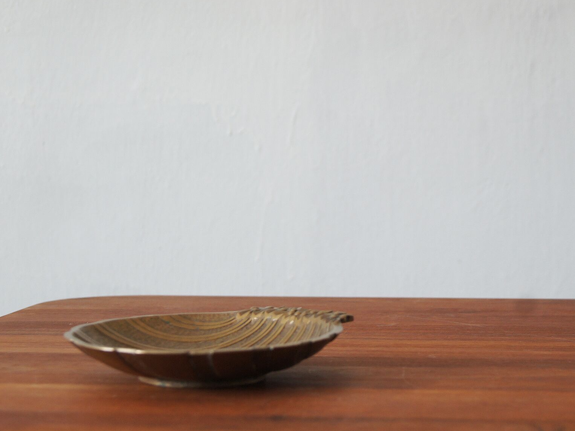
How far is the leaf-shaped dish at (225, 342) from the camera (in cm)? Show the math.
Endpoints: (65, 336), (353, 316)
Actual size ≈ 15.9 cm
Size in pixels = √((353 - 65)² + (336 - 316)²) = 289 px
Focal length ≈ 1570 px
Distance = focal length · actual size / size in pixels = 1570 · 15.9 / 289 = 86.4 cm
